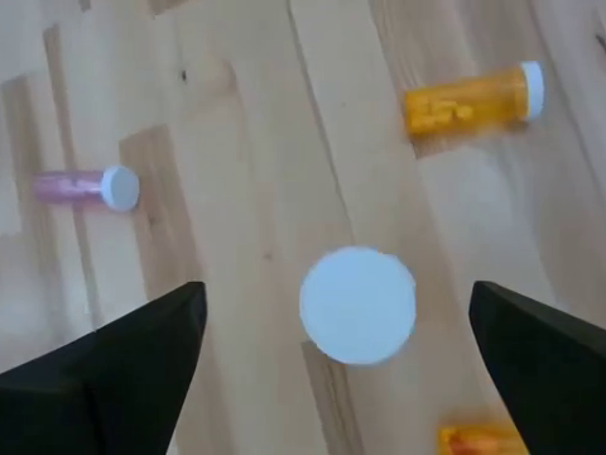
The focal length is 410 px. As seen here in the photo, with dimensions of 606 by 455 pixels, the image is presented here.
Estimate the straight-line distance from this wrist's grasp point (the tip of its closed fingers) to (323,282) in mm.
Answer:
47

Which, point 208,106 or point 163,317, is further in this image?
point 208,106

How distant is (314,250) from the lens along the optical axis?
0.23 m

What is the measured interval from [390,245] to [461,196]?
4.4cm

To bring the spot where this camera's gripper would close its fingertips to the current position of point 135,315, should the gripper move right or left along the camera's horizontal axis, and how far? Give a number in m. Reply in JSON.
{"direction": "left", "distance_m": 0.044}

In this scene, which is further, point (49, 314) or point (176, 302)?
point (49, 314)

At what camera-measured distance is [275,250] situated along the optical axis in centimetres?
23.4

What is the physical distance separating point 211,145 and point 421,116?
4.85 inches

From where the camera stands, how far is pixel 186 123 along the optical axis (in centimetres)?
25.6

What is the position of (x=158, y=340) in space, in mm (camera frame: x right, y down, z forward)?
(-27, 22, 78)

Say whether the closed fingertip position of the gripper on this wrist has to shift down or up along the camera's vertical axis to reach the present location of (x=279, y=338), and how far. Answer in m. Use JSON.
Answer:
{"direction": "down", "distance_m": 0.043}

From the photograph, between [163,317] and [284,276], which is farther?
[284,276]

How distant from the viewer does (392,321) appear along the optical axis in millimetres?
149

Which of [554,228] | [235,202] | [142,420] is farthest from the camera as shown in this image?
[235,202]

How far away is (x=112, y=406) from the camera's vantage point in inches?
2.49

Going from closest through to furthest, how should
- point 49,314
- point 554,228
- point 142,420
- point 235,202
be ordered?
point 142,420, point 554,228, point 235,202, point 49,314

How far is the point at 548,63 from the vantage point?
206 millimetres

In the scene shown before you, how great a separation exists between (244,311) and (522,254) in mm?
150

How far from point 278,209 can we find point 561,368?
0.578 ft

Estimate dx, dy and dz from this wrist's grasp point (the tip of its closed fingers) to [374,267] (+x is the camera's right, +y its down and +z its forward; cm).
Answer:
(1.6, -0.4, 4.4)

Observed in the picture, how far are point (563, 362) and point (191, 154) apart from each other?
22.4 cm

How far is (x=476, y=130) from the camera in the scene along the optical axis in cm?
21.1

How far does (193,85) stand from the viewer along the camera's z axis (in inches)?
10.10

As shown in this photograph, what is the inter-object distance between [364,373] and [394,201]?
0.303ft

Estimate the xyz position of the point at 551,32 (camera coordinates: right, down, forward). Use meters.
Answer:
(0.125, -0.099, 0.207)

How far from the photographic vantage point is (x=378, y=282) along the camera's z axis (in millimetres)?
152

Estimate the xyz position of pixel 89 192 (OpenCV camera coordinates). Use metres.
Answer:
(-0.129, -0.021, 0.246)
